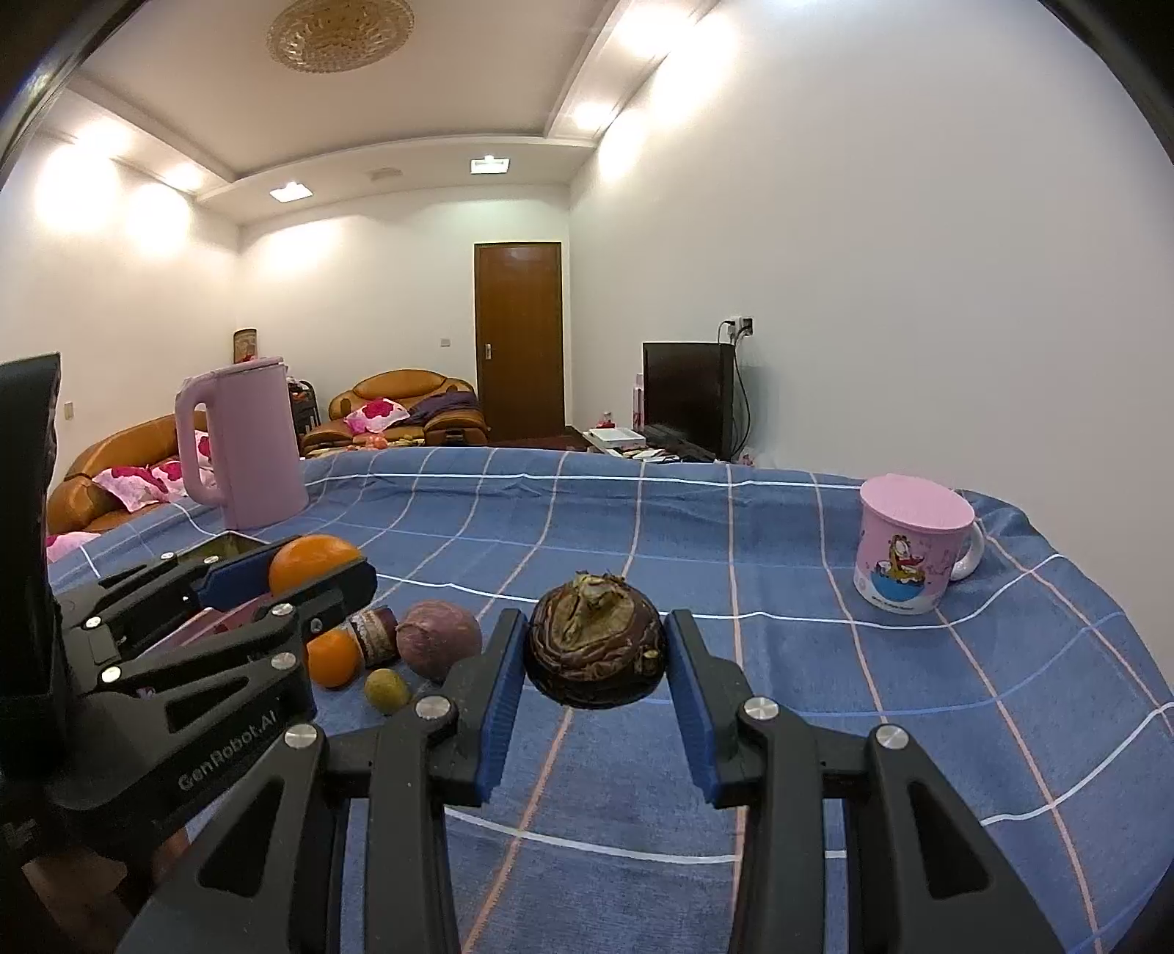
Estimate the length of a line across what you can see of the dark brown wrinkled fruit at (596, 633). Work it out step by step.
Physical size: about 3.5 cm
Edges: (592, 710), (600, 574)
Apparent size = sqrt((600 - 592)^2 + (710 - 574)^2) = 136 px
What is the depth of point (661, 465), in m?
0.47
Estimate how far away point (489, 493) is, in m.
0.49
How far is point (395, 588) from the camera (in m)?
0.35
